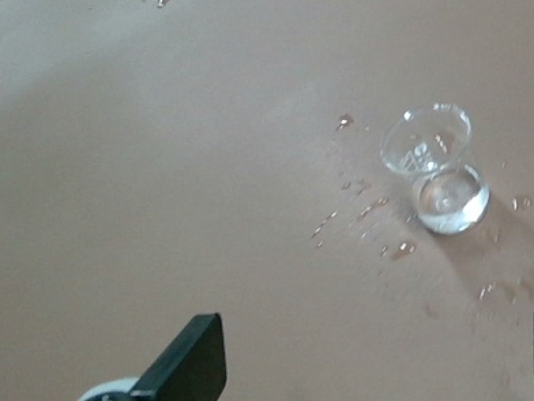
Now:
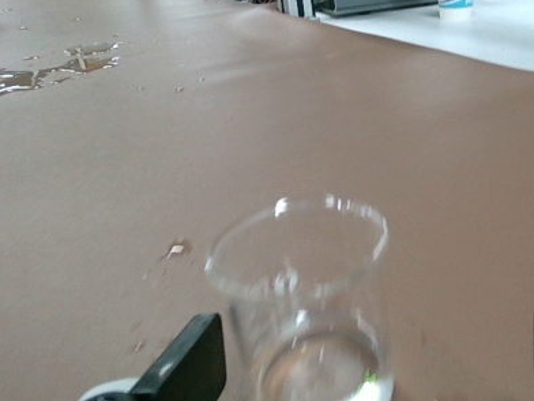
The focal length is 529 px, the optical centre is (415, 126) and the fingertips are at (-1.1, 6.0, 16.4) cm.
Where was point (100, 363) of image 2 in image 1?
[331, 196]
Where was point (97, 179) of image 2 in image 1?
[272, 74]
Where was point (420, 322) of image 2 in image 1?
[501, 156]
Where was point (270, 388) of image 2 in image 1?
[424, 201]
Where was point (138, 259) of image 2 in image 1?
[324, 131]
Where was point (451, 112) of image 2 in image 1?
out of view
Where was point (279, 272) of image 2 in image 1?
[416, 146]
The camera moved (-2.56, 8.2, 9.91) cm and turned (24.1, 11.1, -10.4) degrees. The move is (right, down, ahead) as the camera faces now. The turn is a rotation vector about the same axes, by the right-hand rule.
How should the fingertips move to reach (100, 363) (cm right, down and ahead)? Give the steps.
Match in image 1: (331, 196)
Lens distortion: small
Without the rotation = (331, 196) rotated by (-24.1, -11.1, 10.4) degrees = (159, 431)
Shift in y = 431 − 363 = 68 px
Pixels from centre = 431 − 126 = 305 px
Depth = (focal length × move down − pixels from centre × move ahead) / shift = (529 × 8.2 − 305 × 9.91) / 68 = (4337.8 − 3022.55) / 68 = 1315.25 / 68 = 19.3 cm
Right of the camera ≈ -11.6 cm
Down from the camera ≈ 8.8 cm
Offset = (right, down, depth) − fingertips = (-11.6, 8.8, 19.3) − (-1.1, 6.0, 16.4) = (-10.5, 2.8, 2.9) cm
Is that point where the fingertips would close? no
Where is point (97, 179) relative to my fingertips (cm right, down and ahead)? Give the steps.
Match in image 1: (272, 74)
Lens distortion: small
Without the rotation = (272, 74) rotated by (-24.1, -11.1, 10.4) degrees = (137, 268)
Shift in y = 268 − 179 = 89 px
Pixels from centre = 268 − 126 = 142 px
Depth = (focal length × move down − pixels from centre × move ahead) / shift = (529 × 8.2 − 142 × 9.91) / 89 = (4337.8 − 1407.22) / 89 = 2930.58 / 89 = 32.9 cm
Right of the camera ≈ -20.0 cm
Down from the camera ≈ 3.3 cm
Offset = (right, down, depth) − fingertips = (-20.0, 3.3, 32.9) − (-1.1, 6.0, 16.4) = (-18.9, -2.7, 16.5) cm
Is that point where the fingertips would close? no
